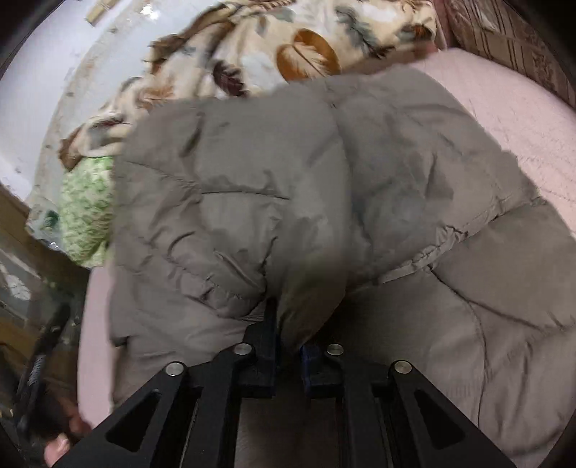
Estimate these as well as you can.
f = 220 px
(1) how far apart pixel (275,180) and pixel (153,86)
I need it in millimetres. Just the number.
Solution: 491
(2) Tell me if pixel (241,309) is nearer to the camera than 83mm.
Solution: no
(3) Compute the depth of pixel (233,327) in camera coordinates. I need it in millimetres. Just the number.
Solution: 145
